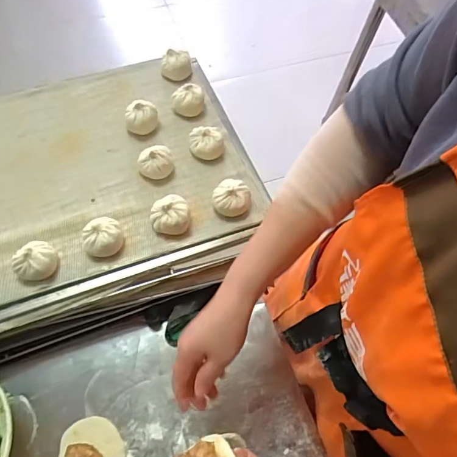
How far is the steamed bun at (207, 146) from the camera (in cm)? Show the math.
Edges: (207, 126), (207, 162)
Real size ≈ 5.9 cm
Size in the image = 162 - 126 = 36 px
Focal length ≈ 410 px
Depth = focal length × real size / size in the image = 410 × 5.9 / 36 = 67.2 cm
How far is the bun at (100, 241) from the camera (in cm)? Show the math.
Edges: (104, 216), (103, 260)
Real size ≈ 6.2 cm
Size in the image = √((104 - 103)² + (260 - 216)²) = 44 px
Depth = focal length × real size / size in the image = 410 × 6.2 / 44 = 57.8 cm
